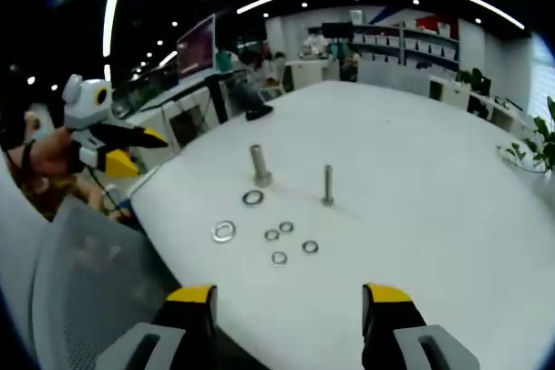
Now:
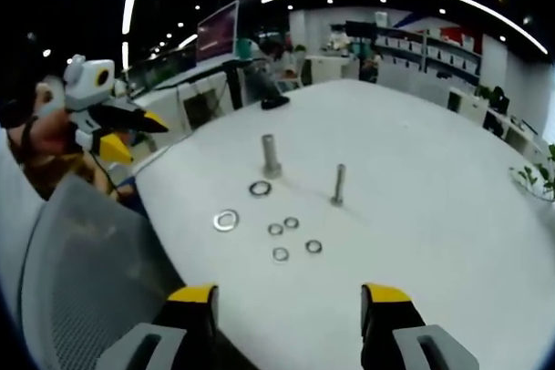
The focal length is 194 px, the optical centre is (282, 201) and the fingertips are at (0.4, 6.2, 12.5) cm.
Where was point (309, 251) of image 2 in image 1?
[306, 252]
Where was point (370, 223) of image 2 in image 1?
[362, 219]
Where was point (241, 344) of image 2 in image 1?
[243, 343]
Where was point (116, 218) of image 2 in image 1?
[117, 236]
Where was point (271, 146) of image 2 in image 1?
[259, 155]
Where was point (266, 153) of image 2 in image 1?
[255, 163]
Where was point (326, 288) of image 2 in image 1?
[326, 286]
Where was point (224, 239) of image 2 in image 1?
[223, 249]
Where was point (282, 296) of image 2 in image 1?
[284, 297]
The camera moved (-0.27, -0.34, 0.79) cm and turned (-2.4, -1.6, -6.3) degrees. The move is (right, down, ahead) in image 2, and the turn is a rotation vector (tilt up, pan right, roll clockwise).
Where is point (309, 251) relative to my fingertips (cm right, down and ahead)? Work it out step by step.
In image 1: (306, 252)
Lens distortion: small
Without the rotation = (306, 252) rotated by (2.4, 1.6, 6.3) degrees = (306, 246)
Parallax in y = 246 - 251 = -5 px, too small to triangulate
Depth by eye ≈ 20.9 cm
Right of the camera = (x - centre x) × depth / focal length = (309 - 282) × 20.9 / 194 = 2.9 cm
Down from the camera = (y - centre y) × depth / focal length = (251 - 201) × 20.9 / 194 = 5.4 cm
From the fingertips = (right, down, depth) - fingertips = (2.9, 5.4, 20.9) - (0.4, 6.2, 12.5) = (2.5, -0.8, 8.4) cm
Between the fingers? no
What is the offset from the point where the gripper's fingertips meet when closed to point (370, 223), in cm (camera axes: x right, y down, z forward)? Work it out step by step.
In image 1: (362, 219)
Lens distortion: small
Without the rotation = (362, 219) rotated by (2.4, 1.6, 6.3) degrees = (366, 220)
Parallax in x = 366 - 370 = -4 px, too small to triangulate
Depth by eye ≈ 22.6 cm
Right of the camera ≈ 11.2 cm
Down from the camera ≈ 2.8 cm
From the fingertips = (right, down, depth) - fingertips = (11.2, 2.8, 22.6) - (0.4, 6.2, 12.5) = (10.8, -3.4, 10.1) cm
Between the fingers? no
